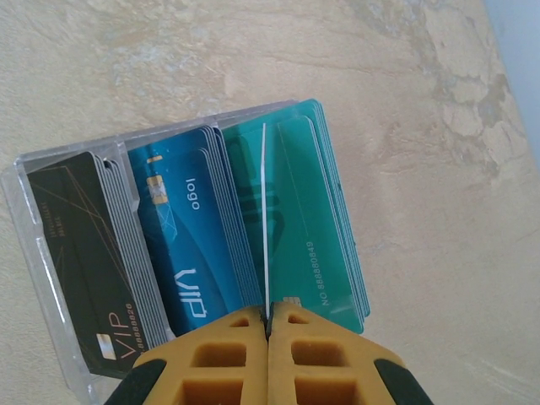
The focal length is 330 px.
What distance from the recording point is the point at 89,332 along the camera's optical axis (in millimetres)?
134

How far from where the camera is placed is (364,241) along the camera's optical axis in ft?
0.718

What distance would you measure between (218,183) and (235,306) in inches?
1.84

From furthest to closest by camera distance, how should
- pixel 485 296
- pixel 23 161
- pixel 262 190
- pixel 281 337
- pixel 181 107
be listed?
pixel 485 296, pixel 181 107, pixel 23 161, pixel 262 190, pixel 281 337

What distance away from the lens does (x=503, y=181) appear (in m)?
0.270

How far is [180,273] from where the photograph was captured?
0.129m

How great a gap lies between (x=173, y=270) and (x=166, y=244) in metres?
0.011

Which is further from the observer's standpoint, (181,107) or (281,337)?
(181,107)

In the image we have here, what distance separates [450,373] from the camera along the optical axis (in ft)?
0.825

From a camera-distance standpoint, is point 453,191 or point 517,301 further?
point 517,301

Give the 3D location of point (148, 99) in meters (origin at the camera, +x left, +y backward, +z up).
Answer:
(0.060, -0.166, 0.051)

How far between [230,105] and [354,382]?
0.507 ft

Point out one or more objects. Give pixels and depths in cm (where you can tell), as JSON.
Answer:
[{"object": "clear tray", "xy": [52, 279]}, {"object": "edge-on card", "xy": [263, 219], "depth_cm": 11.7}]

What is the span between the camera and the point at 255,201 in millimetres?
122

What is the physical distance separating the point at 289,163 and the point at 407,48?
16.7 cm

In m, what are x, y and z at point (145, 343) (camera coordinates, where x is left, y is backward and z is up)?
(0.045, -0.120, -0.052)

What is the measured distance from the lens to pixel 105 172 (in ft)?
0.373

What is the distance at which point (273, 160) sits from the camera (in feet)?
0.402
